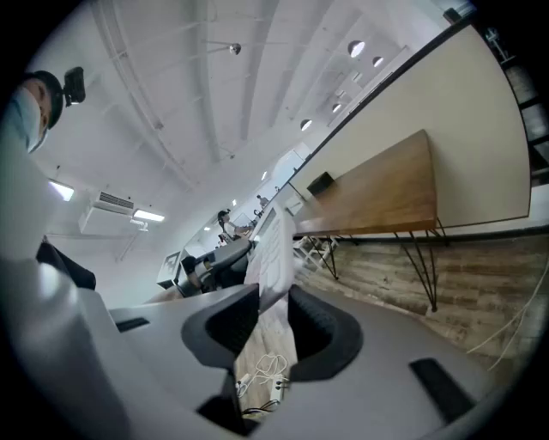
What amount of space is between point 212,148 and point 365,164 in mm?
4240

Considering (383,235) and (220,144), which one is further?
(220,144)

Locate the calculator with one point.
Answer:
(273,249)

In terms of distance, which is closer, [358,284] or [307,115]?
[358,284]

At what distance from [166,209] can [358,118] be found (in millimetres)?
5330

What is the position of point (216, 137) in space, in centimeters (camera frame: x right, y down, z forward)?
(-174.0, -242.6, 323.3)

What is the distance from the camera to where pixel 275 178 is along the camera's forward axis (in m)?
5.532

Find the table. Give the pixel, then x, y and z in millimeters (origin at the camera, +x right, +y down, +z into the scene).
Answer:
(386,192), at (356, -87, 339)

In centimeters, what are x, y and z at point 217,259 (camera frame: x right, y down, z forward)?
(-9.9, 6.6, 20.3)

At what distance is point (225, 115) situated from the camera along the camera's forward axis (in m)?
2.788

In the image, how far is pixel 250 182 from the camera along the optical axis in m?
5.074

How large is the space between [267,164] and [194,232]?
397.9 centimetres

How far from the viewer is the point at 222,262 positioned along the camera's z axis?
0.200m

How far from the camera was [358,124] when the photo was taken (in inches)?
21.67

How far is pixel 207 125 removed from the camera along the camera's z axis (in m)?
2.650

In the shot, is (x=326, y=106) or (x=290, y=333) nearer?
(x=290, y=333)

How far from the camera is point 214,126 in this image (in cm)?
284.9

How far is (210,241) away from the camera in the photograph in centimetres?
503.9

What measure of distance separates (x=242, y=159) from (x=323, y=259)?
179.85 inches
